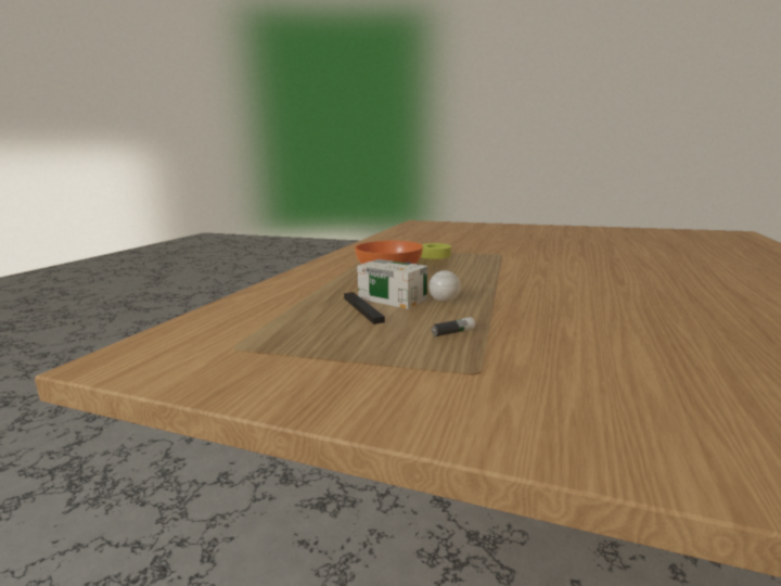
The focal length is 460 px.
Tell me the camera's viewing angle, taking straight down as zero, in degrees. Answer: 74 degrees
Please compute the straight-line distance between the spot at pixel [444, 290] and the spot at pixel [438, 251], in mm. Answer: 297 millimeters
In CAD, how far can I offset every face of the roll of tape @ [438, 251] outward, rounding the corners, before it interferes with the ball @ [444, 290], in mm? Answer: 254 millimeters
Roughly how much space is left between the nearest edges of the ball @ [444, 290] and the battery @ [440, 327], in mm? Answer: 81 millimeters
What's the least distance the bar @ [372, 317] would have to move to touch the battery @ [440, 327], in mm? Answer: 66 millimeters
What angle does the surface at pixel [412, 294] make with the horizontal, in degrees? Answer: 90 degrees
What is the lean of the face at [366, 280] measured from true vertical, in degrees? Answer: 0 degrees
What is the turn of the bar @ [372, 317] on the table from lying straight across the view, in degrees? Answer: 67 degrees
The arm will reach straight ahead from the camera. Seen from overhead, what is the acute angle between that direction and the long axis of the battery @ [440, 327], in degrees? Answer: 66 degrees
